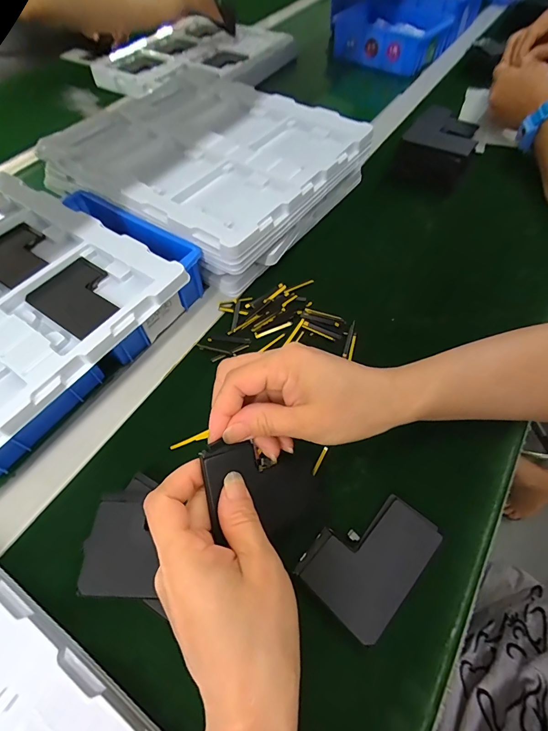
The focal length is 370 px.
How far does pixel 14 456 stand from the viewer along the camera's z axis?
30.7cm

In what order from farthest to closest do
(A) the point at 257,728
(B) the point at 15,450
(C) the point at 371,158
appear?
(C) the point at 371,158 > (B) the point at 15,450 > (A) the point at 257,728

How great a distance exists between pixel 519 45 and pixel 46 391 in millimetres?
895

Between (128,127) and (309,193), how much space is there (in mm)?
277

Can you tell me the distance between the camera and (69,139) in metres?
0.45

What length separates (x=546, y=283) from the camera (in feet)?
1.30

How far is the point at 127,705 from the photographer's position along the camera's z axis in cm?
22.1

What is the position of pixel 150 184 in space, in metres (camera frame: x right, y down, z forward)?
(-0.140, -0.205, 0.414)

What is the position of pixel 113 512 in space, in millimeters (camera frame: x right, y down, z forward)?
(-118, 108, 269)

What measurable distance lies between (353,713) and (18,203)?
547 millimetres

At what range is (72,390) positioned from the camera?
0.33 m

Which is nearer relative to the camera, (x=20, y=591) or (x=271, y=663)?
(x=271, y=663)

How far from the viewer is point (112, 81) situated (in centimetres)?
72.6

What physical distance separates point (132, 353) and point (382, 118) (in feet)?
2.66

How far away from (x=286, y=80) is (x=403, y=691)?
3.798 feet

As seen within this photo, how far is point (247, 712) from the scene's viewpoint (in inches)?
6.18

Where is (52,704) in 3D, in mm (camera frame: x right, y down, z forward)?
(-131, 200, 216)

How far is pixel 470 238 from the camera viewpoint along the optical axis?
42.8 cm

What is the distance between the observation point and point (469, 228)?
0.43 meters

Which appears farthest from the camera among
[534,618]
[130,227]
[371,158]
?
[371,158]

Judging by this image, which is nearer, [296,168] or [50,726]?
[50,726]

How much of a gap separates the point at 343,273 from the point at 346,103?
0.75 metres

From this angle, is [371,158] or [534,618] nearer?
[534,618]
